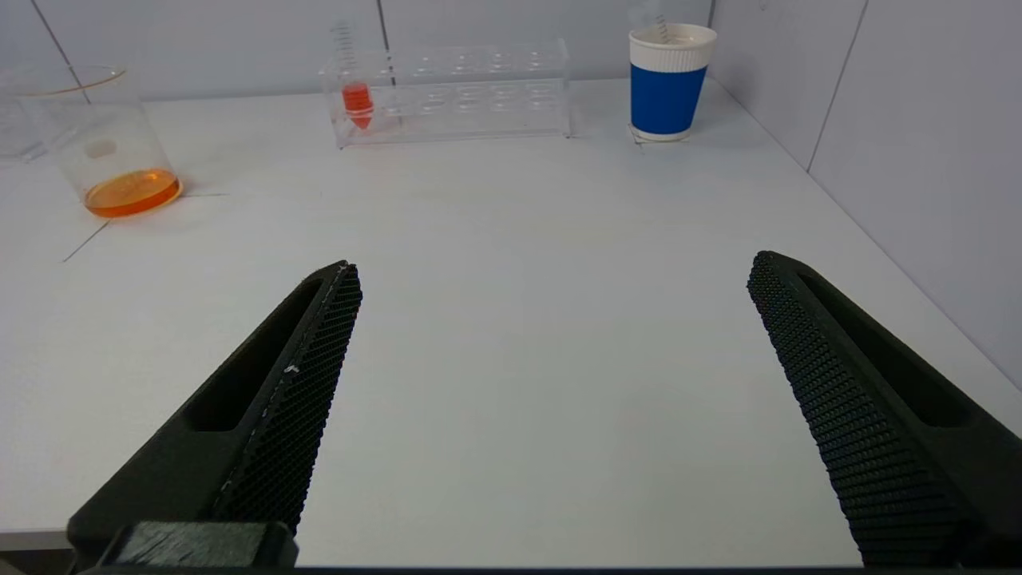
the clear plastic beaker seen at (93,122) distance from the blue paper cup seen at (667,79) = 18.3 in
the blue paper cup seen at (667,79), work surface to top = 3.6 in
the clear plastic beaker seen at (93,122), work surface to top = 4.1 in
